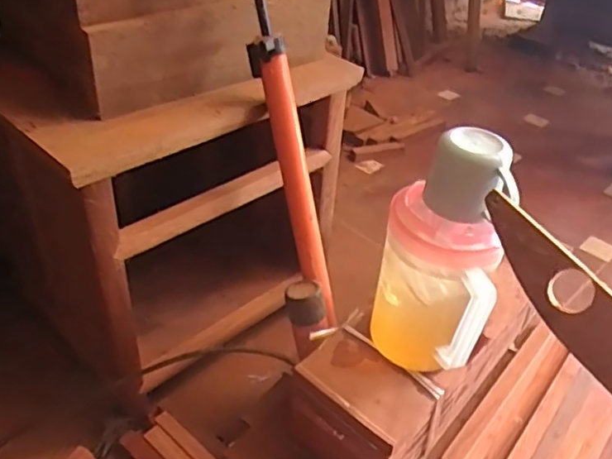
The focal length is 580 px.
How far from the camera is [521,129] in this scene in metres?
1.886

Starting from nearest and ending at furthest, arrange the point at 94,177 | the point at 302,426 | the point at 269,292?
the point at 94,177
the point at 302,426
the point at 269,292

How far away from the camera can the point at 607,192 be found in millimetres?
1652

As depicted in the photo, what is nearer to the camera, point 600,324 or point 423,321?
point 600,324

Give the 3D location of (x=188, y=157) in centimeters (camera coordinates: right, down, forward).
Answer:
(-23.4, -14.3, 116.0)

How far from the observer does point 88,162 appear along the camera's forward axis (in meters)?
0.611

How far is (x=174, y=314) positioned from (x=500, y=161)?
0.635 meters

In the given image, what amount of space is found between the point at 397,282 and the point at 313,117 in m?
0.351

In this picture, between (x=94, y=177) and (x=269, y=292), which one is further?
(x=269, y=292)

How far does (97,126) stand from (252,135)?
59.2 cm

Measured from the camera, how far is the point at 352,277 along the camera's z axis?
49.14 inches

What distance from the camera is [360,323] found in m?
0.811

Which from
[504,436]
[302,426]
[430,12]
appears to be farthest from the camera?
[430,12]

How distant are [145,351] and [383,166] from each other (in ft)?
3.076

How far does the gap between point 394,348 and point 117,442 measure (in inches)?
17.86

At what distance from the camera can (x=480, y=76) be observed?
2215mm

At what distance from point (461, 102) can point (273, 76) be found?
142.2 centimetres

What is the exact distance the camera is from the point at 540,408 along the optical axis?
934 mm

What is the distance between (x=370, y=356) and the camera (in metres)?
0.756

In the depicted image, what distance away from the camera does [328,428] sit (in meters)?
0.723

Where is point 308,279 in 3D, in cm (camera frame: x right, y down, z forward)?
(0.4, 7.2, 82.9)

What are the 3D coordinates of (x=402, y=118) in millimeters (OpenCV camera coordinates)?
(306, -352, 1847)

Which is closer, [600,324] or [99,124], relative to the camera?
[600,324]
